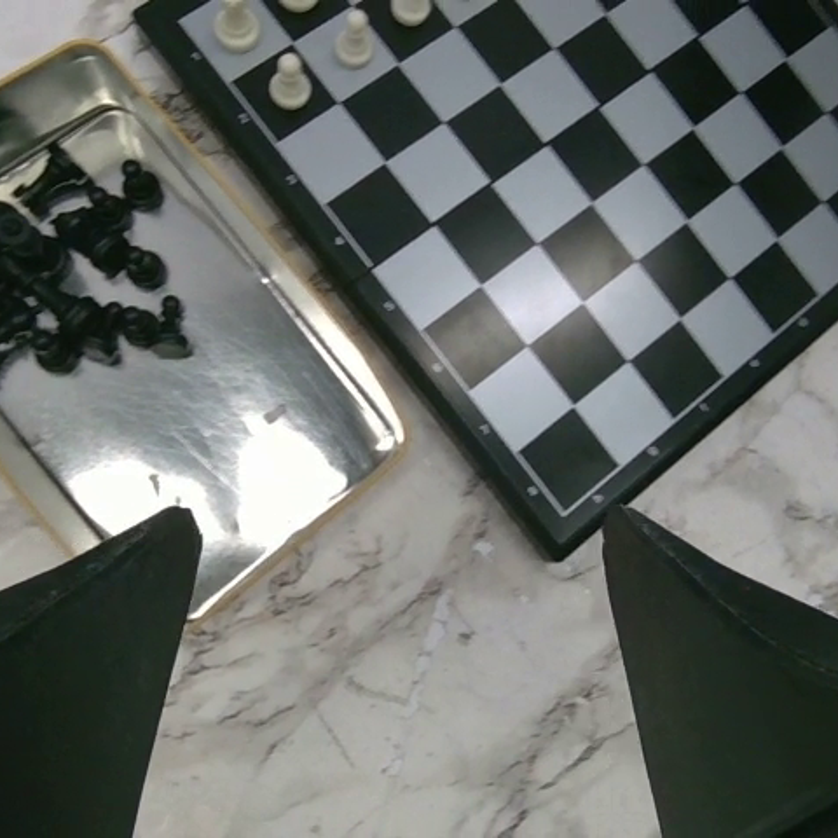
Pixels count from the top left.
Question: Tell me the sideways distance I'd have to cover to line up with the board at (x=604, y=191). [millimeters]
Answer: 83 mm to the right.

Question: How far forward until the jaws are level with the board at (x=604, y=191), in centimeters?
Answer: Approximately 20.9 cm.

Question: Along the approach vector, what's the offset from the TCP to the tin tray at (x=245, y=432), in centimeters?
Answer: Approximately 11.5 cm.

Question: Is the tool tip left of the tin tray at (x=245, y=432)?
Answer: No.

